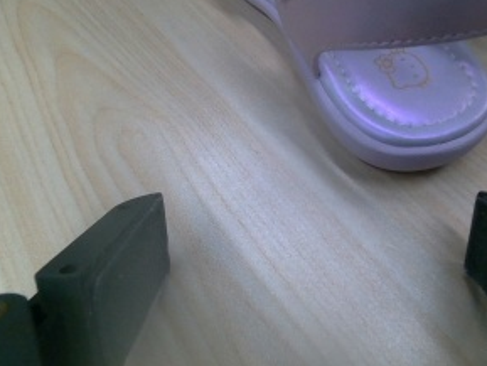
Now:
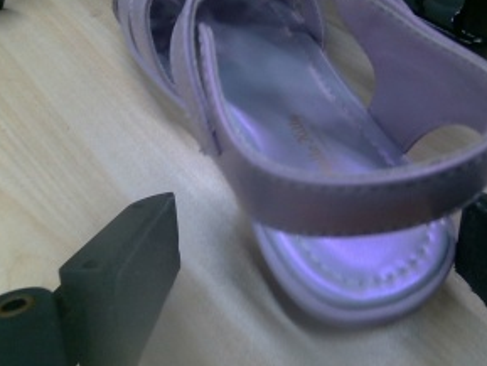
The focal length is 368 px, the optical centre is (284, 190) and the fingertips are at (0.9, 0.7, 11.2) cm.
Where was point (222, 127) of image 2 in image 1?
out of view
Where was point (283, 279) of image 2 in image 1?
[340, 125]
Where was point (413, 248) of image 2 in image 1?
[460, 98]
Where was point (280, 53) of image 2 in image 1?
out of view
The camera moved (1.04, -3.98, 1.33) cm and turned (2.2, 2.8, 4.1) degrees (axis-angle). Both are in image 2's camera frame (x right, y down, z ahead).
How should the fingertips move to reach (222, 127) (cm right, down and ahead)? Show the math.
Same point in image 1: out of view, so can't triangulate
Estimated depth ≈ 7.3 cm
Right of the camera = (x − centre x) × depth / focal length = (222 − 284) × 7.3 / 368 = -1.2 cm
Down from the camera = (y − centre y) × depth / focal length = (127 − 190) × 7.3 / 368 = -1.2 cm
From the fingertips = (right, down, depth) − fingertips = (-1.2, -1.2, 7.3) − (0.9, 0.7, 11.2) = (-2.1, -1.9, -3.9) cm
Would the fingertips close on that exact spot? no
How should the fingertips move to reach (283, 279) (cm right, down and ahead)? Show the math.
Same point in image 1: (340, 125)
Lens distortion: small
Without the rotation = (340, 125) rotated by (-2.2, -2.8, -4.1) degrees = (317, 137)
Disparity in y = 137 − 279 = -142 px
Pixels from centre = 137 − 190 = -53 px
Depth = (focal length × move down − pixels from centre × move ahead) / disparity = (368 × (-3.98) − (-53) × 1.33) / (-142) = (-1464.64 − (-70.49)) / (-142) = -1394.15 / (-142) = 9.8 cm
Right of the camera = (x − centre x) × depth / focal length = (283 − 284) × 9.8 / 368 = 0.0 cm
Down from the camera = (y − centre y) × depth / focal length = (279 − 190) × 9.8 / 368 = 2.4 cm
From the fingertips = (right, down, depth) − fingertips = (0.0, 2.4, 9.8) − (0.9, 0.7, 11.2) = (-0.9, 1.7, -1.4) cm
Would the fingertips close on that exact spot? maybe
